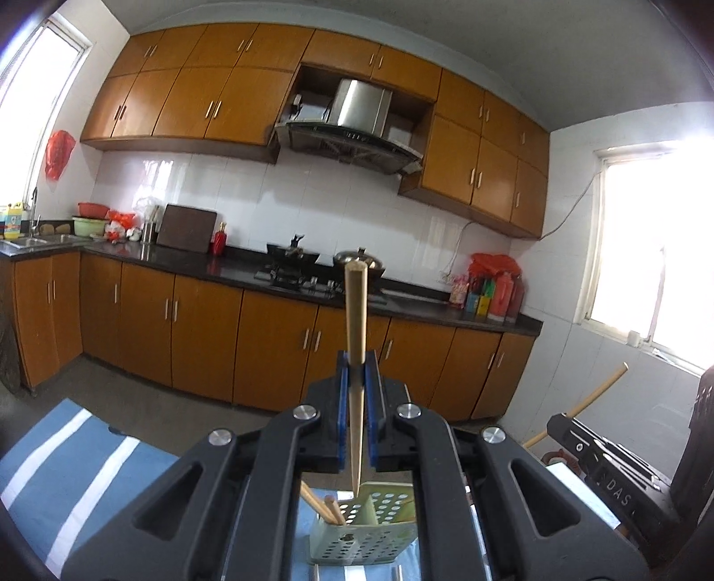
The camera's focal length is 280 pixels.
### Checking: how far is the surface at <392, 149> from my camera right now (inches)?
53.4 inches

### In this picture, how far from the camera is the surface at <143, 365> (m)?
1.175 metres

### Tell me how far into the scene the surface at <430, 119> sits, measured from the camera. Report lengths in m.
1.447 metres

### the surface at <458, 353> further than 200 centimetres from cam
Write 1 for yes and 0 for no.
0

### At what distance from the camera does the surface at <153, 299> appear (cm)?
112.7 centimetres

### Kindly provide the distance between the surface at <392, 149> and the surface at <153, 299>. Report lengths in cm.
150.1 centimetres

